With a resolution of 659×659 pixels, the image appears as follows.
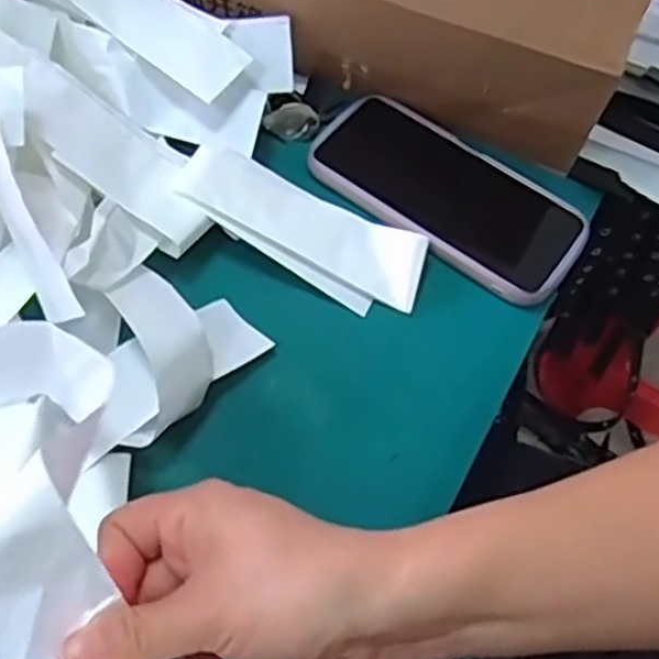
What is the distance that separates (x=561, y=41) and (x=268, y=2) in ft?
0.590

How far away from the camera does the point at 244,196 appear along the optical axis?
0.465 meters

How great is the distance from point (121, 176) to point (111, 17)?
0.368 ft

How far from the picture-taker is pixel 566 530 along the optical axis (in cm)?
31.1

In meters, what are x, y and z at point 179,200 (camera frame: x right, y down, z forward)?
(-0.084, -0.072, 0.450)

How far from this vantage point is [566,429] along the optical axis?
124.9 cm

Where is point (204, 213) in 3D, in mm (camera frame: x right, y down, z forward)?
(-70, -65, 450)

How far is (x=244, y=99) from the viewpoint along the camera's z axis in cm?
50.0

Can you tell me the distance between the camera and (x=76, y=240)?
1.326 ft

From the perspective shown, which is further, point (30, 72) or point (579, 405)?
point (579, 405)

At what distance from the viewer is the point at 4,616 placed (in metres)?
0.261

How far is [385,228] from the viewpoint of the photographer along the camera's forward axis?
0.480 meters

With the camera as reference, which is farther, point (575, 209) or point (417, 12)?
point (575, 209)

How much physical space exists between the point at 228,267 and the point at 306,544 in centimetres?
21.8

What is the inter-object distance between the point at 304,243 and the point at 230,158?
75 millimetres

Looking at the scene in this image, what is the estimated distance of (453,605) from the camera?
286 millimetres

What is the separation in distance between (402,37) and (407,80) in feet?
0.132

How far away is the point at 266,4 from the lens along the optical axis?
0.501 m

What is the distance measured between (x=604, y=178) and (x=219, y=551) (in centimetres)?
38.4

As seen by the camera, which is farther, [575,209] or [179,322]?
[575,209]

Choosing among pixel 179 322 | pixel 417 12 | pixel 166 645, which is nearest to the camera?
pixel 166 645

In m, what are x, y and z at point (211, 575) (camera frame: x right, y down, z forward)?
(-0.041, 0.084, 0.281)

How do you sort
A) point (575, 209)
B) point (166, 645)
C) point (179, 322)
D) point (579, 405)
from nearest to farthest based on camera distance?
point (166, 645)
point (179, 322)
point (575, 209)
point (579, 405)
